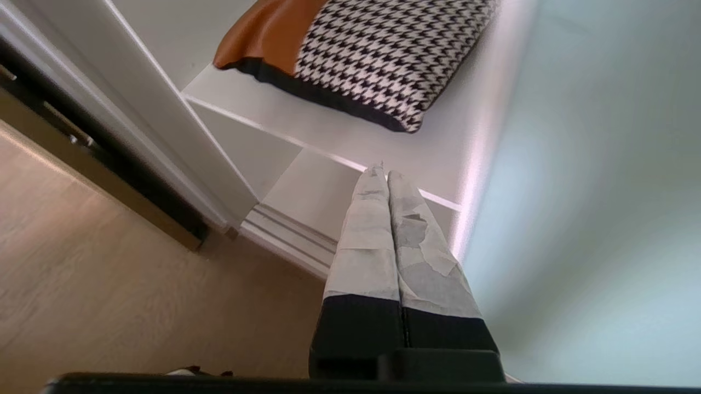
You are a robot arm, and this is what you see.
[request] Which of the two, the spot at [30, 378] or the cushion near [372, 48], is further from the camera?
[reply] spot at [30, 378]
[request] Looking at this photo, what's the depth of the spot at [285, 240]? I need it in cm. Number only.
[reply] 103.4
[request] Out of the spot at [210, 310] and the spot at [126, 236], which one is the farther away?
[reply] spot at [126, 236]
